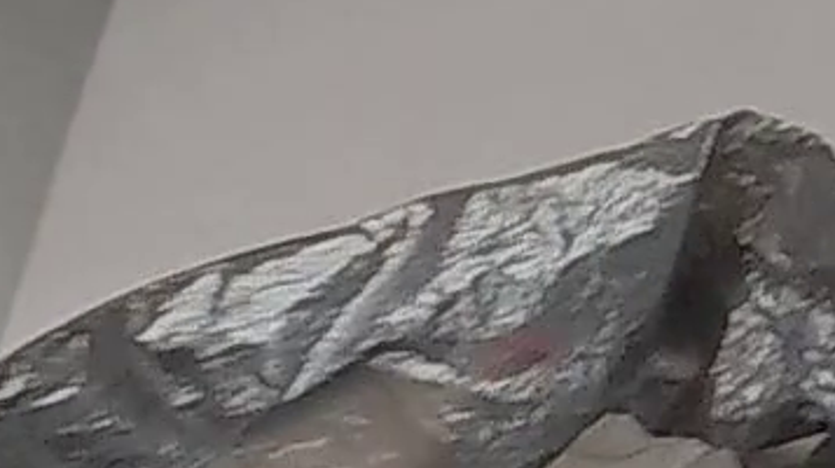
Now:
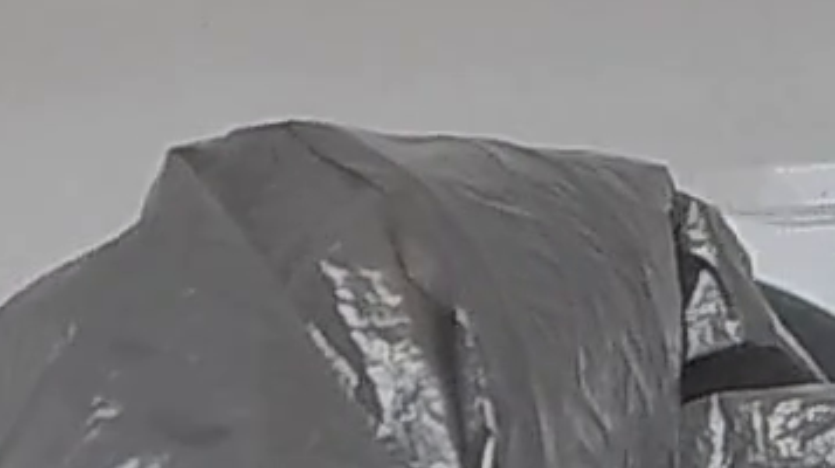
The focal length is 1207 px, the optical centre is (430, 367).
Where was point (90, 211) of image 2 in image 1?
hidden
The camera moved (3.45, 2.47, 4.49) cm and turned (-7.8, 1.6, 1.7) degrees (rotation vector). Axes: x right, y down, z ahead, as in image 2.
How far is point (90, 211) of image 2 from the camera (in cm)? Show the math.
Same point in image 1: hidden, so can't triangulate
Estimated depth ≈ 71.8 cm
